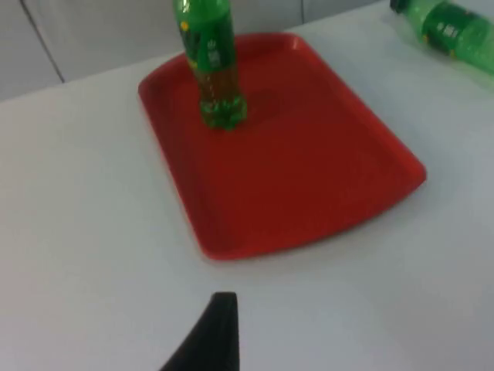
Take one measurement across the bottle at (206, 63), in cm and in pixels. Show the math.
Real size: about 5.2 cm
Opposite edges: (190, 66), (236, 59)
Size in pixels = sqrt((236 - 190)^2 + (66 - 59)^2) = 47 px
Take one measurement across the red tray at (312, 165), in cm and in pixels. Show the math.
Real size: about 25.2 cm
Opposite edges: (173, 178), (361, 102)
Size in pixels = sqrt((361 - 173)^2 + (178 - 102)^2) = 203 px
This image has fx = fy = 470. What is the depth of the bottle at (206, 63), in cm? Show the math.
Distance = focal length * real size / size in pixels = 470 * 5.2 / 47 = 52.0 cm
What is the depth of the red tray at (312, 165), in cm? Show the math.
Distance = focal length * real size / size in pixels = 470 * 25.2 / 203 = 58.3 cm
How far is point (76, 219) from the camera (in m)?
0.54
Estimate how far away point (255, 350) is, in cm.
41.5
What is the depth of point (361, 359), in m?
0.40
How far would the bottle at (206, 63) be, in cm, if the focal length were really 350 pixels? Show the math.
Distance = focal length * real size / size in pixels = 350 * 5.2 / 47 = 38.7 cm
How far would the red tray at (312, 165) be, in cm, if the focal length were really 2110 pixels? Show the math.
Distance = focal length * real size / size in pixels = 2110 * 25.2 / 203 = 261.9 cm
